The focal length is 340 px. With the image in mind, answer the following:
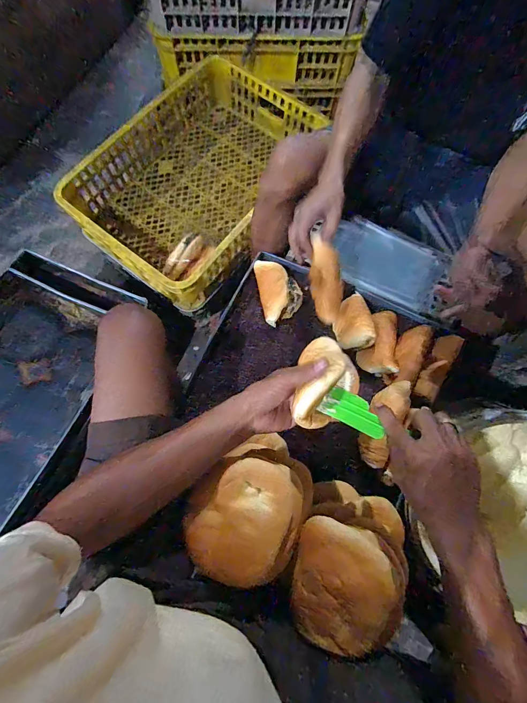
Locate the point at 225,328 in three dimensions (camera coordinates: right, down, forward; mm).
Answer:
(-80, -48, 725)

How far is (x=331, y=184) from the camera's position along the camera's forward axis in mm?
591

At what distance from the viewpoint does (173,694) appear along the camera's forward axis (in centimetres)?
26.9

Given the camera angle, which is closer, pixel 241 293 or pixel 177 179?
pixel 241 293

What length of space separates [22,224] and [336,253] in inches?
41.90

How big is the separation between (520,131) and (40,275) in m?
1.043

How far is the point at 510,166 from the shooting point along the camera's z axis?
64.1cm

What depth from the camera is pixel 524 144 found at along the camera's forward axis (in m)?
0.608

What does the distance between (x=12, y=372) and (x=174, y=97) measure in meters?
0.838

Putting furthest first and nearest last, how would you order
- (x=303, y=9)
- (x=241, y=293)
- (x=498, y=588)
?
(x=303, y=9)
(x=241, y=293)
(x=498, y=588)

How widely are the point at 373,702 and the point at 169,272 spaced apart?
2.683 ft

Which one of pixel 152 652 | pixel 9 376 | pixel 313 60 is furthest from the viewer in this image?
pixel 313 60

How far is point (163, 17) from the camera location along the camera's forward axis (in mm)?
920

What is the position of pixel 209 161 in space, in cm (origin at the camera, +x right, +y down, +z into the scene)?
(-16.0, -56.4, 101.5)

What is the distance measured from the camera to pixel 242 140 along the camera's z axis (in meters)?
1.028

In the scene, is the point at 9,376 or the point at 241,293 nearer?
the point at 241,293

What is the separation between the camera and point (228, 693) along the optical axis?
295 mm

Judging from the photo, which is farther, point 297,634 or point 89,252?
point 89,252

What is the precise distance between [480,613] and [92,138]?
4.997 ft

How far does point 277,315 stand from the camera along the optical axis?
682 millimetres

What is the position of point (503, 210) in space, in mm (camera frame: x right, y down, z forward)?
(470, -276, 670)

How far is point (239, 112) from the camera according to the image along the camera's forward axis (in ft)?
3.343

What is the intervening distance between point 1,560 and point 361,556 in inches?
15.10
